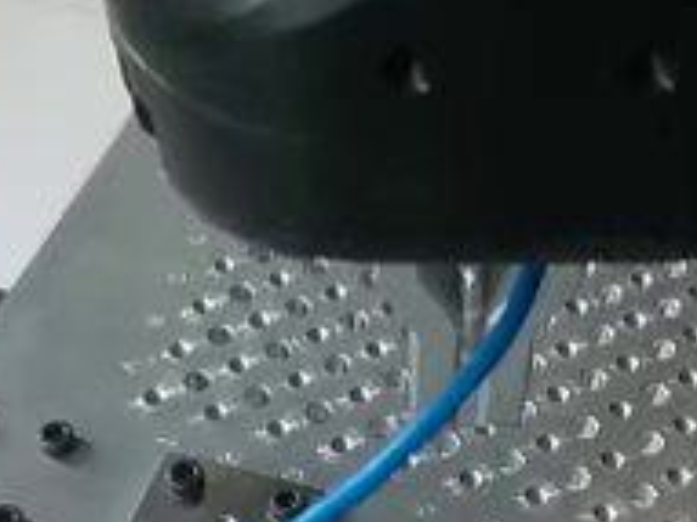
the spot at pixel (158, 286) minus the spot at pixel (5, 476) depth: 2.2 inches
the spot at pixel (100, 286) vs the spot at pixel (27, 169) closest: The spot at pixel (100, 286)
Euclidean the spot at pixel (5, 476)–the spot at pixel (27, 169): 47.6 inches
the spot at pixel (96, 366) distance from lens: 13.8 inches
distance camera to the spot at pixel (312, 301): 14.7 inches
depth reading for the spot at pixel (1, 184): 57.1 inches
